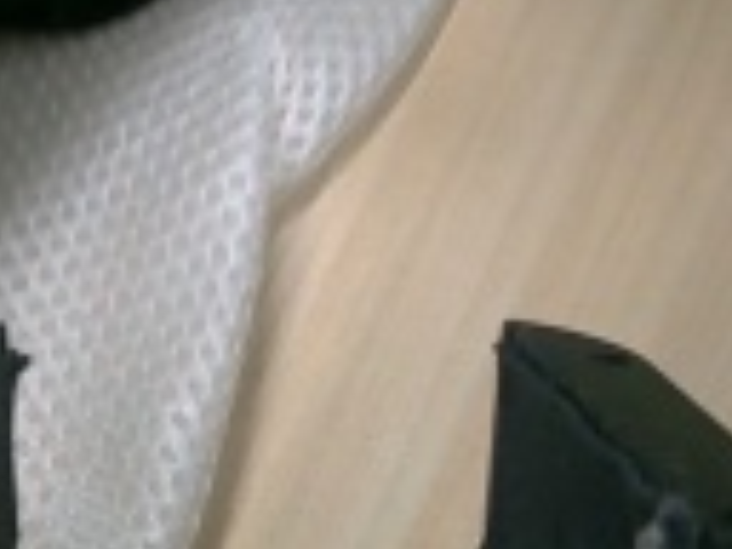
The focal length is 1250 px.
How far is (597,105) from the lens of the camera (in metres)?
0.19

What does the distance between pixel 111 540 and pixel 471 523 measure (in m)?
0.05

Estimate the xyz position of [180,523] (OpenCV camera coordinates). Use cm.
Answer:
(-2.4, 3.1, 15.3)

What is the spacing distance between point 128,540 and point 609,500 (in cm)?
8.4

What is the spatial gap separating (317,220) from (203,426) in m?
0.04

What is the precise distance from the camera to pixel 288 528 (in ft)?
0.55

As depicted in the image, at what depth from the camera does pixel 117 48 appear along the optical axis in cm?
18.0

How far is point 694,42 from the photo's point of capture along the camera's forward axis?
0.20 meters

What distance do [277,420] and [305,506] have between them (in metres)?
0.01

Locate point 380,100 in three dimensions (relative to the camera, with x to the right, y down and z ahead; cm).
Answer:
(0.1, -2.6, 18.8)

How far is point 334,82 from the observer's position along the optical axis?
0.18m

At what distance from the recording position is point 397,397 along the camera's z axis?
17.5 cm

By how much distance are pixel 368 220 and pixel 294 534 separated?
0.153ft

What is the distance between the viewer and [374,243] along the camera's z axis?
181 millimetres

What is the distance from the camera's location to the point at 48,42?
0.589 ft

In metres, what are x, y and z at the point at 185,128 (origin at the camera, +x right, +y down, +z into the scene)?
(-0.026, -0.020, 0.174)

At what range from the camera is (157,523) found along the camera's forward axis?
6.00 inches
